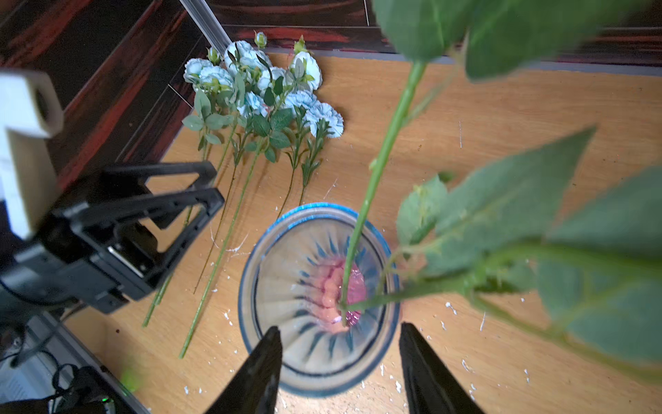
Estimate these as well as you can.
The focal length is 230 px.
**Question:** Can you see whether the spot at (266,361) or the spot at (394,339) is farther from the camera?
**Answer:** The spot at (394,339) lies farther out.

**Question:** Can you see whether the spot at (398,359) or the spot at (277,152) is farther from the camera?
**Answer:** The spot at (277,152) lies farther out.

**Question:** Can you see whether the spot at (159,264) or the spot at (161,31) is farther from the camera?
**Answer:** The spot at (161,31) lies farther out.

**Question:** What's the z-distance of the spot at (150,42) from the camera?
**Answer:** I'd estimate 0.564 meters.

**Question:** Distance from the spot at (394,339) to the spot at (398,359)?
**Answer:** I'd say 0.021 meters.

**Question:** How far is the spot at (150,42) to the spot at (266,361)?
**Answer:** About 0.770 meters, straight-line.

